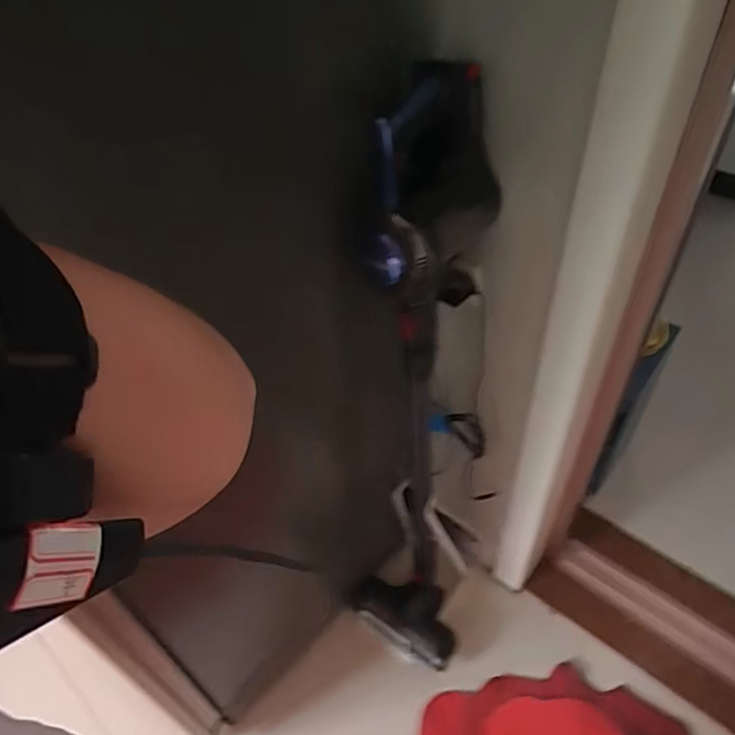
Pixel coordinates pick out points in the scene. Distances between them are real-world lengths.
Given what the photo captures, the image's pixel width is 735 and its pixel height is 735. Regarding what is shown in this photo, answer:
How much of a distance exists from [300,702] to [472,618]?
0.409m

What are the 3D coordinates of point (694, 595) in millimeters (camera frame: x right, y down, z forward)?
(785, 547, 1341)

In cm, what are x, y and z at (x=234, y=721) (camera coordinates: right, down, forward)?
(-27.0, 72.1, 113.7)

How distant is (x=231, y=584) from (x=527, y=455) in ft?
2.091

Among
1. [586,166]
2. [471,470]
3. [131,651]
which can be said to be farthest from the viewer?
[471,470]

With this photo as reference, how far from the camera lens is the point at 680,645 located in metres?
1.217

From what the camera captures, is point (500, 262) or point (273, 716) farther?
point (273, 716)

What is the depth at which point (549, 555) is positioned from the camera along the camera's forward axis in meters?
1.329

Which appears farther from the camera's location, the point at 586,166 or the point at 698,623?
the point at 698,623

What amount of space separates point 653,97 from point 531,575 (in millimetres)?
1068

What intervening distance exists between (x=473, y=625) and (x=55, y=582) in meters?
1.268

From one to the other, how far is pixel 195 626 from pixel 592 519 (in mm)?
997

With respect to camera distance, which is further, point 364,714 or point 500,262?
point 364,714

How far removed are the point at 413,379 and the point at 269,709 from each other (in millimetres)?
789

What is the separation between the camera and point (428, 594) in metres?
1.263

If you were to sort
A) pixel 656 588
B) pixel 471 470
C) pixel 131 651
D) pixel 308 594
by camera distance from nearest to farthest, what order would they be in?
pixel 131 651 < pixel 471 470 < pixel 308 594 < pixel 656 588

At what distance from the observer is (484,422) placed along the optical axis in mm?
1003

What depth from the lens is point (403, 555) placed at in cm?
128.4

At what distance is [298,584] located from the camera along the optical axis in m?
1.200

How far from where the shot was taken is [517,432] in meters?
0.994

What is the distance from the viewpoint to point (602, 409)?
99.7 cm

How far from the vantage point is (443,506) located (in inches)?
48.12

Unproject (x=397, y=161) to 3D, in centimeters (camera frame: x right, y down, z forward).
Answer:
(3.5, -24.3, 66.2)
